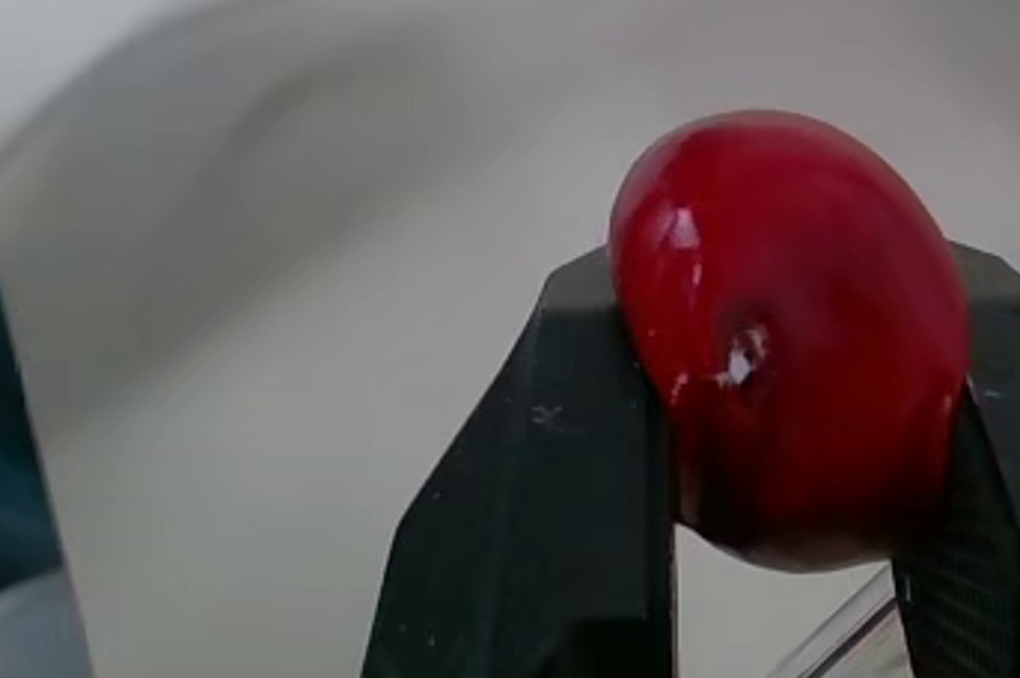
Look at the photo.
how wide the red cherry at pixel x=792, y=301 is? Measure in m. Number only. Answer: 0.020
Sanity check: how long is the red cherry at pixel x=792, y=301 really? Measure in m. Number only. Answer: 0.029
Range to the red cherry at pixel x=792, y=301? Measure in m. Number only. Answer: 0.067
